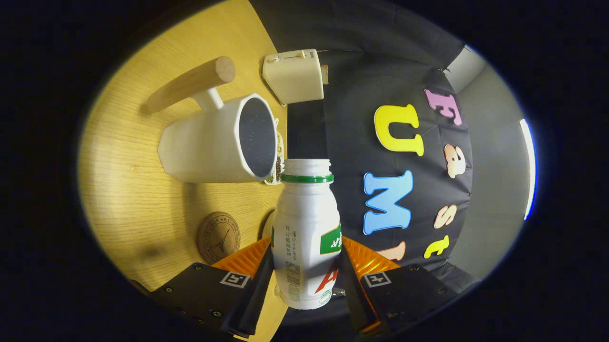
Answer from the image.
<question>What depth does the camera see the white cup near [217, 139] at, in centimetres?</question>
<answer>7cm</answer>
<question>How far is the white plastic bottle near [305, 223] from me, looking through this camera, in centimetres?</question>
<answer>9cm</answer>
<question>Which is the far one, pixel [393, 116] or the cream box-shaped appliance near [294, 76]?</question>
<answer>Pixel [393, 116]</answer>
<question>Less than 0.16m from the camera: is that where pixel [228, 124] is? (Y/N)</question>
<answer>Y</answer>
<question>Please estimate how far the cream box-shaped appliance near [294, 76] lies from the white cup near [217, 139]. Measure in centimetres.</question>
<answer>38cm</answer>
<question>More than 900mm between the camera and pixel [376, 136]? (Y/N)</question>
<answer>N</answer>
